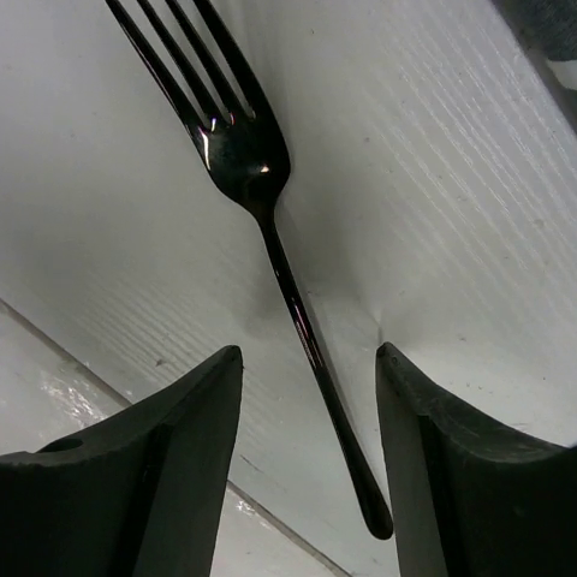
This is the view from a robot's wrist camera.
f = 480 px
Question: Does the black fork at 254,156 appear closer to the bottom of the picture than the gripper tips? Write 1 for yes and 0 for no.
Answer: 0.

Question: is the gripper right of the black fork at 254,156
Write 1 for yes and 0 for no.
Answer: 1

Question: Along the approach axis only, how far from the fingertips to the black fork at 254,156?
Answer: 27 mm.

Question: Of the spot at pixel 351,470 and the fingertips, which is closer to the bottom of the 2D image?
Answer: The spot at pixel 351,470.

